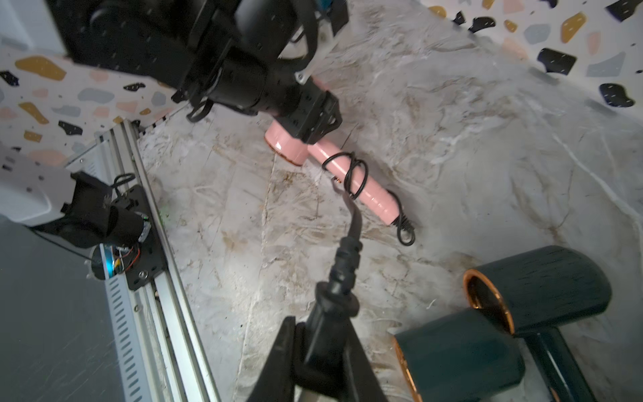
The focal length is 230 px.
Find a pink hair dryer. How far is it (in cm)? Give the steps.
Pixel: (349, 169)
Opposite edges: (272, 122), (410, 222)
Apparent size = √((410 - 272)² + (222 - 122)²) = 170 px
True size ≈ 24.8 cm
Distance from the camera = focal length · true size / apparent size = 230 · 24.8 / 170 = 33.6 cm
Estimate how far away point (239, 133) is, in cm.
48.3
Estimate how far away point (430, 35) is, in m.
0.482
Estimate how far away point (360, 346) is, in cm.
7.1
